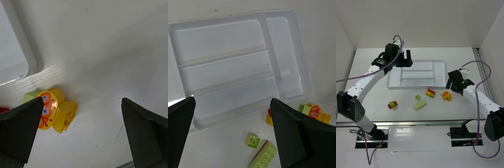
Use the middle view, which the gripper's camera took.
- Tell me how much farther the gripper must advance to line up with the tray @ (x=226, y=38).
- About 26.7 cm
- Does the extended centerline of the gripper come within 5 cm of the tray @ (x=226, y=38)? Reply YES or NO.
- NO
